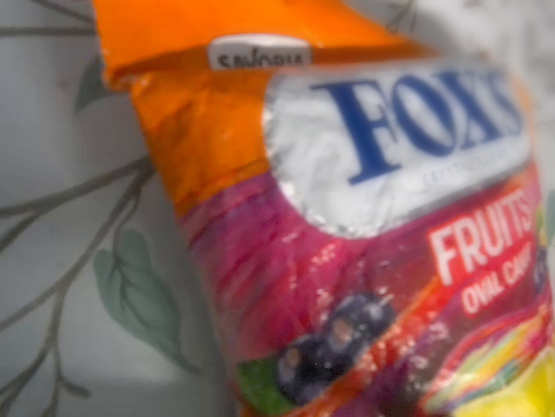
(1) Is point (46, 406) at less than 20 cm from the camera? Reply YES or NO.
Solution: YES.
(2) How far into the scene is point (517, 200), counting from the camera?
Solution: The camera sees point (517, 200) at a depth of 8.4 cm.
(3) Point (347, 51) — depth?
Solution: The image puts point (347, 51) at a depth of 8.6 cm.
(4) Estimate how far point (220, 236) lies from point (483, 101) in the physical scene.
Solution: The distance from point (483, 101) to point (220, 236) is 6.3 cm.
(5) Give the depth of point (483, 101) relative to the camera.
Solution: The scene depth at point (483, 101) is 8.4 cm.
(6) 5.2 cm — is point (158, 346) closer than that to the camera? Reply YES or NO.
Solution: NO.
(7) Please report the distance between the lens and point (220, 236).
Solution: Point (220, 236) is at a depth of 6.7 cm.
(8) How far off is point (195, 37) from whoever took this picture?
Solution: The camera sees point (195, 37) at a depth of 7.1 cm.
